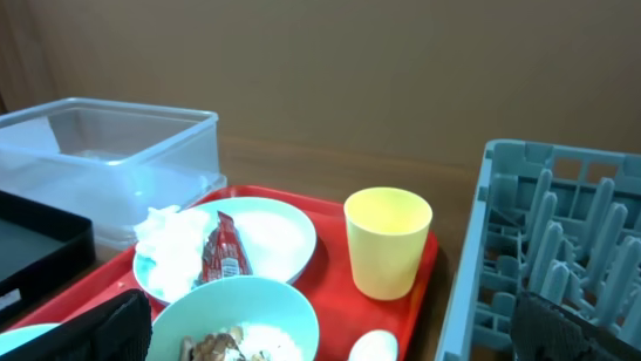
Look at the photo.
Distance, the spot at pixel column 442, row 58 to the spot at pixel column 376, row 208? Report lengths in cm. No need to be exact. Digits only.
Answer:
31
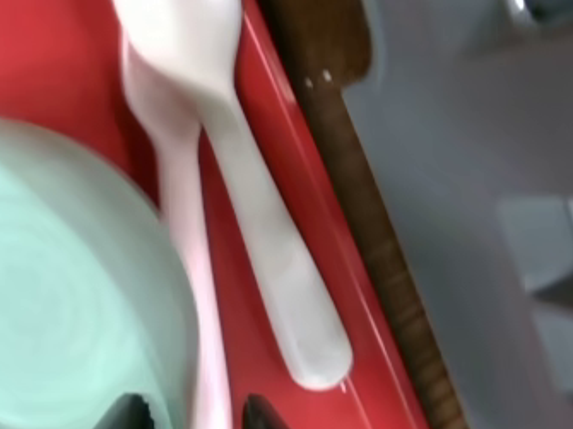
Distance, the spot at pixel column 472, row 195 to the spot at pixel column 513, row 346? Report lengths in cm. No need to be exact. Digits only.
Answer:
5
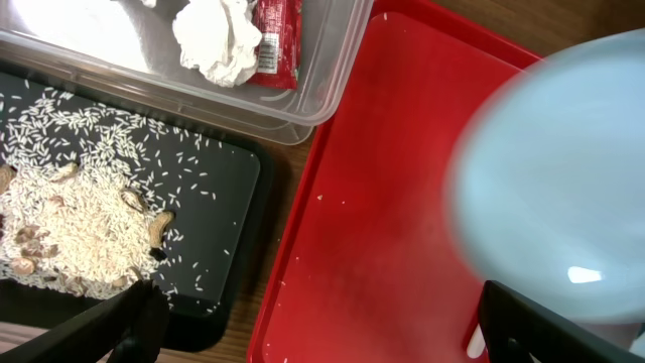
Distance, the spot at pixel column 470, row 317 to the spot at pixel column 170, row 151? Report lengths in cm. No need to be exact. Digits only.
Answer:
36
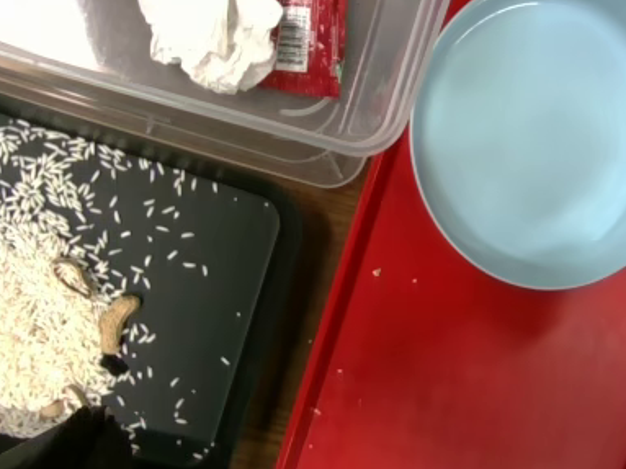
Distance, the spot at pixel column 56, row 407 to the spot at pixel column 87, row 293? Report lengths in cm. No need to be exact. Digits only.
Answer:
7
